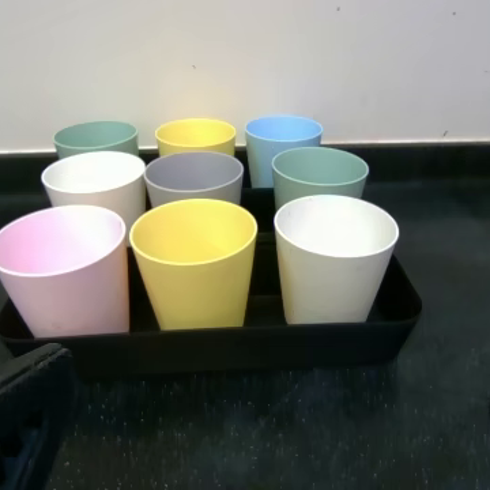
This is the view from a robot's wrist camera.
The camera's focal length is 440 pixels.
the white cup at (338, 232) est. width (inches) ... 2.5
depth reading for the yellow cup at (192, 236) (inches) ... 11.7
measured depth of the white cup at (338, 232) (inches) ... 11.8
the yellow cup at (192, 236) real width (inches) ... 2.5
